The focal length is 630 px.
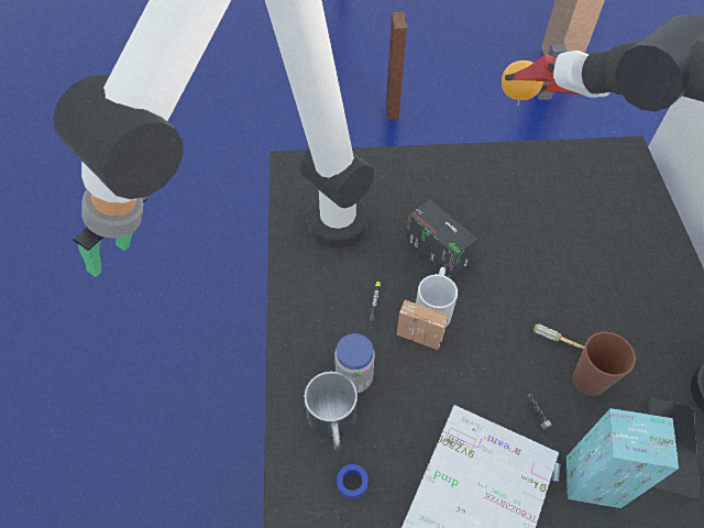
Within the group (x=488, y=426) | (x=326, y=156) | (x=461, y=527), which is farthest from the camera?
(x=326, y=156)

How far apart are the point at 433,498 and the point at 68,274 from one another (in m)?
1.72

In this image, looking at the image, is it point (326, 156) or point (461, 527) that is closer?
point (461, 527)

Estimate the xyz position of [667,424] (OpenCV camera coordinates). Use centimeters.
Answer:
(42.0, 21.3, 83.6)

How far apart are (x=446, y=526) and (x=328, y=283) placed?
49.2 cm

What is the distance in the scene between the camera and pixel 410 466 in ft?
3.31

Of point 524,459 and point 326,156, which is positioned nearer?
point 524,459

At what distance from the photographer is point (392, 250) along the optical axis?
1.25m

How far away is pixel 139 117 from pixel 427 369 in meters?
0.68

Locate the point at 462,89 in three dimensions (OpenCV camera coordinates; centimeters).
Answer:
(48.5, -76.6, 275.8)

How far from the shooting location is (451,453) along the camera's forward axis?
0.96 m

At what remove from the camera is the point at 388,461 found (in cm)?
101.4

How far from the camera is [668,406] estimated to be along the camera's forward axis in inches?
41.77

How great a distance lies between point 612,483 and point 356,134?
193.5cm

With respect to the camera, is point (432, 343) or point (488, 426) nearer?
point (488, 426)

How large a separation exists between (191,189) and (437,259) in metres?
1.46

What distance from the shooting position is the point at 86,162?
0.65m

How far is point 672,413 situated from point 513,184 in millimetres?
551

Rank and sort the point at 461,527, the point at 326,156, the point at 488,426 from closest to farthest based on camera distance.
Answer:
1. the point at 461,527
2. the point at 488,426
3. the point at 326,156

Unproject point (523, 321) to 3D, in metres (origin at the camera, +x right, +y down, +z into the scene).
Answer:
(0.316, 0.107, 1.162)

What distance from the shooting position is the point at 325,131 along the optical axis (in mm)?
1000

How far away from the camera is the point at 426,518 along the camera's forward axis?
90.4 cm

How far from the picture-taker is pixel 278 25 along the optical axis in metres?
0.82
